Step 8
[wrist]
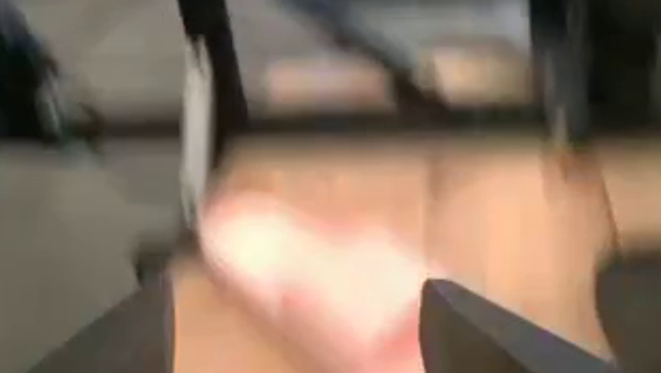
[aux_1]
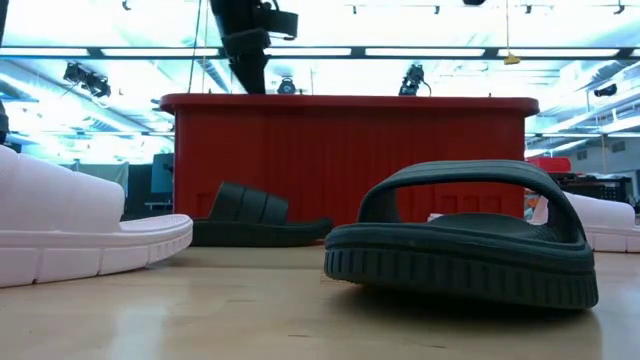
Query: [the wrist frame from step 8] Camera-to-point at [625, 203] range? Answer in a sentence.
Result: From the lens, the point at [625, 203] is about 557 mm away.
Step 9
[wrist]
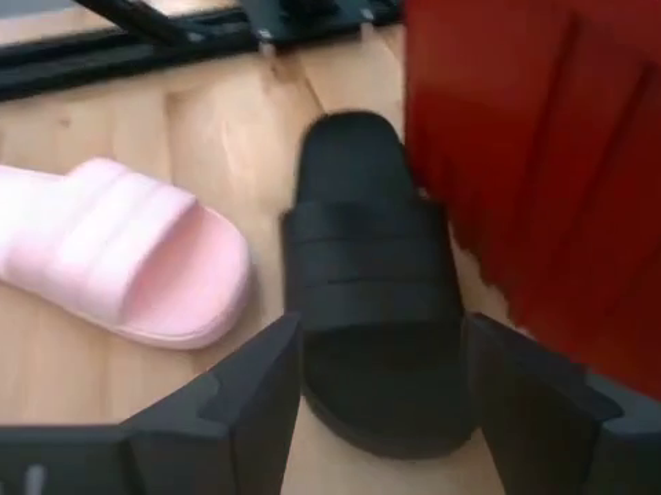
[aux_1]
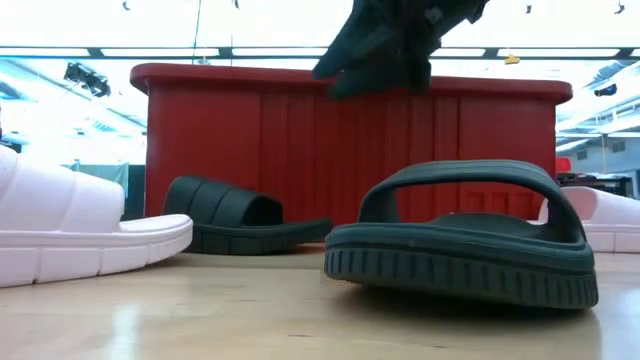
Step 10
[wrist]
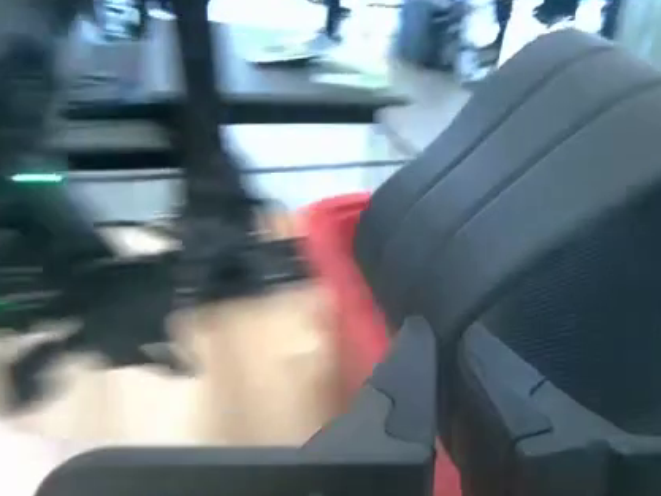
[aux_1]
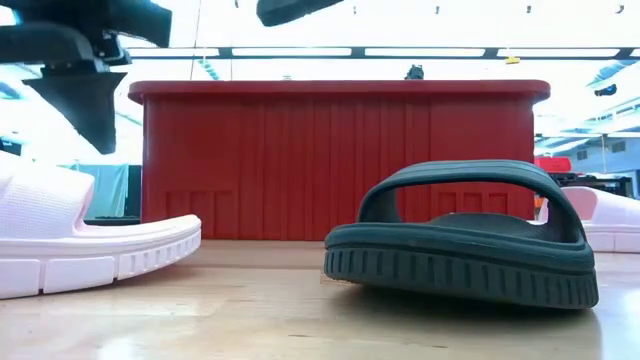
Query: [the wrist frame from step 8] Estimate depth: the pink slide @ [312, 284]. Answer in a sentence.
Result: The range from the camera to the pink slide @ [312, 284] is 445 mm.
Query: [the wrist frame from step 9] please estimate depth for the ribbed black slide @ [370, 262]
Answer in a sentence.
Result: The scene depth at the ribbed black slide @ [370, 262] is 240 mm.
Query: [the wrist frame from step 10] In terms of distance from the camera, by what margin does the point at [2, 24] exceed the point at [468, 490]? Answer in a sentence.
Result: Subtracting the depth of the point at [468, 490] from that of the point at [2, 24] gives 216 mm.
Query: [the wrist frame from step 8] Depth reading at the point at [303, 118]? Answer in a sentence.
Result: The point at [303, 118] appears at a camera distance of 700 mm.
